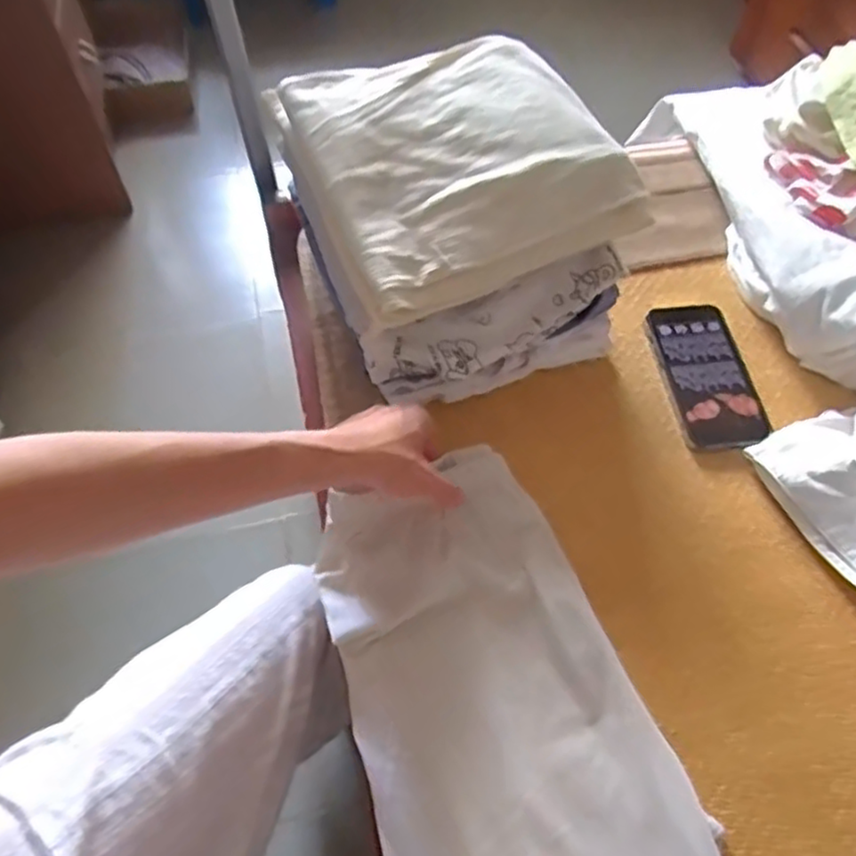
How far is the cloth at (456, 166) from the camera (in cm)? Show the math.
Edge pixels: (326, 267), (628, 154)
Real size across the view ≈ 25.0 cm
Size in the image = √((628 - 326)² + (267 - 154)²) = 322 px
Focal length ≈ 690 px
Distance from the camera = focal length × real size / size in the image = 690 × 25.0 / 322 = 53.6 cm
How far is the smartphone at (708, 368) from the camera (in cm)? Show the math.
Edge pixels: (677, 307), (735, 447)
Real size across the view ≈ 13.6 cm
Size in the image = √((735 - 677)² + (447 - 307)²) = 152 px
Distance from the camera = focal length × real size / size in the image = 690 × 13.6 / 152 = 61.7 cm
